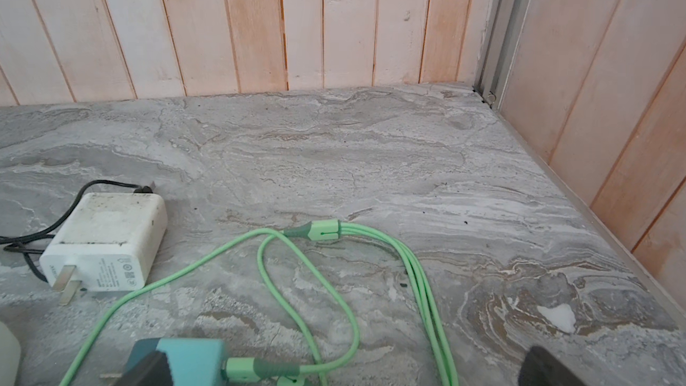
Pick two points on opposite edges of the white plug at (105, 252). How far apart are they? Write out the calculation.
Actual size ≈ 6.6 cm
Opposite edges: (94, 193), (113, 291)
Size in pixels = √((113 − 94)² + (291 − 193)²) = 100 px
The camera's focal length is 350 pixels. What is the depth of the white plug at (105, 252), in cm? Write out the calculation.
Distance from the camera = focal length × actual size / size in pixels = 350 × 6.6 / 100 = 23.1 cm
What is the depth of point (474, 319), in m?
0.218
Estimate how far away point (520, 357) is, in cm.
20.1
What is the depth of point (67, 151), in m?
0.353
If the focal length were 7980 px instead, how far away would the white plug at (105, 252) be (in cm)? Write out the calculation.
Distance from the camera = focal length × actual size / size in pixels = 7980 × 6.6 / 100 = 526.7 cm
